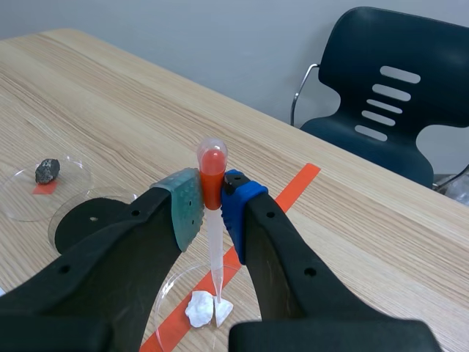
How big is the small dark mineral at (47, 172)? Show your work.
Real size ≈ 2.6 cm
Opposite edges: (47, 159), (47, 182)
Size in pixels = 182 − 159 = 23 px
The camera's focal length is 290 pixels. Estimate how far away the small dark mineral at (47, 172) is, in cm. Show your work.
Distance = focal length × real size / size in pixels = 290 × 2.6 / 23 = 32.8 cm
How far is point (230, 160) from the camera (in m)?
0.377
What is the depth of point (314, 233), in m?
0.305
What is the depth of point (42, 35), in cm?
61.3
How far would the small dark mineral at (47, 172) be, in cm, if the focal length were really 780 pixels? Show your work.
Distance = focal length × real size / size in pixels = 780 × 2.6 / 23 = 88.2 cm
